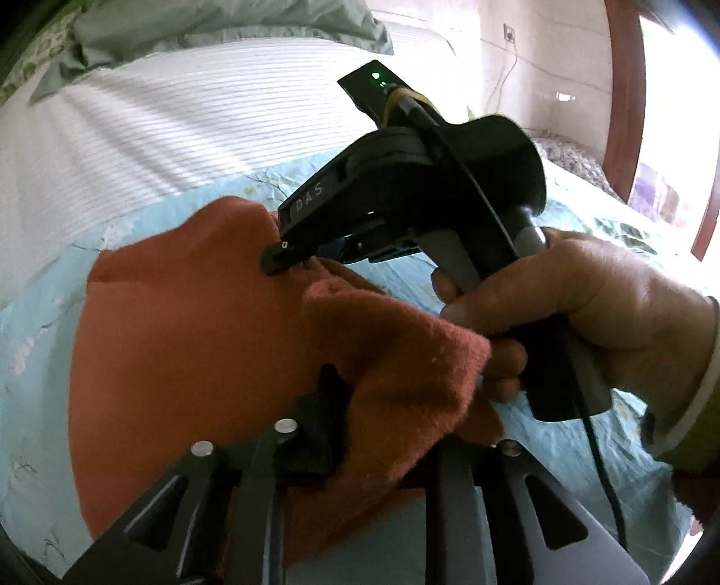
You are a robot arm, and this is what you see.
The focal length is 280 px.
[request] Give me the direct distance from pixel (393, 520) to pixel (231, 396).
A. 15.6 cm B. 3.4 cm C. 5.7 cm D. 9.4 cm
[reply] D
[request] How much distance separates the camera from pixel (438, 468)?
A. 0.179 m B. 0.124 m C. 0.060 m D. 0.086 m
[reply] C
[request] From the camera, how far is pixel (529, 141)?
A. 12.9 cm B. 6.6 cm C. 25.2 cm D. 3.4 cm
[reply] B
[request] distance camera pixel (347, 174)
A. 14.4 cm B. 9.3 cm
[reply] B
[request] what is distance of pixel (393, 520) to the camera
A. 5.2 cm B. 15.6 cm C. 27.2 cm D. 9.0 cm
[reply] D
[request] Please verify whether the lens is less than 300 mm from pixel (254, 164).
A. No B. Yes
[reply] A
